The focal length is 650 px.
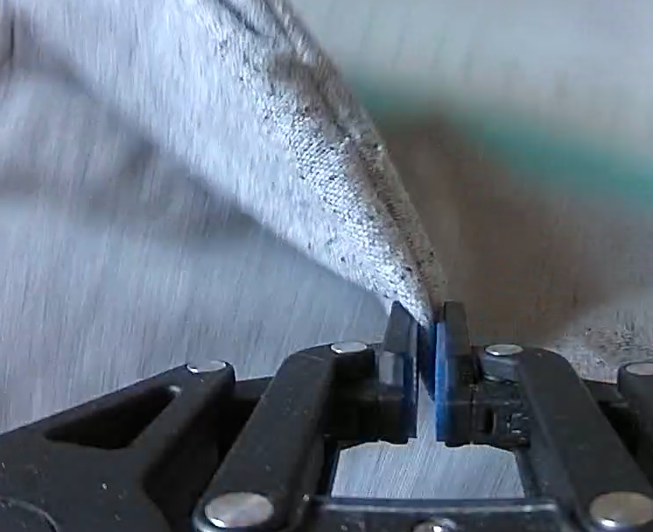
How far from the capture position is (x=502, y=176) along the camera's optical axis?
256 mm

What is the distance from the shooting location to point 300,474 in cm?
7.2

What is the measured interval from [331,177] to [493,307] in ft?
0.33

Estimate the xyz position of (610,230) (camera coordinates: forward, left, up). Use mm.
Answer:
(249, -116, 13)

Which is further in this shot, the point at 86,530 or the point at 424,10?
the point at 424,10

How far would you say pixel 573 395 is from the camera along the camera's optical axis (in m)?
0.09

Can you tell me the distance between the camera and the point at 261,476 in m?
0.07

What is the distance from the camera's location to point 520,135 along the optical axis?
10.41 inches

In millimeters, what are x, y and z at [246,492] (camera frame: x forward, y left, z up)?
(69, 9, -25)

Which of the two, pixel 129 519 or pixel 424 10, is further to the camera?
pixel 424 10

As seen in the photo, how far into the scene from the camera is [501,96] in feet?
0.89

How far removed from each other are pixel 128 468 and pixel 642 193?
0.25 metres

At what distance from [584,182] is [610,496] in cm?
22.0

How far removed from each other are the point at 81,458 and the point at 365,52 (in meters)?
0.24

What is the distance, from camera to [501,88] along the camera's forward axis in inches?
10.80

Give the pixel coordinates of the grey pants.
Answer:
(96, 154)

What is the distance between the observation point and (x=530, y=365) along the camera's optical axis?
0.10m
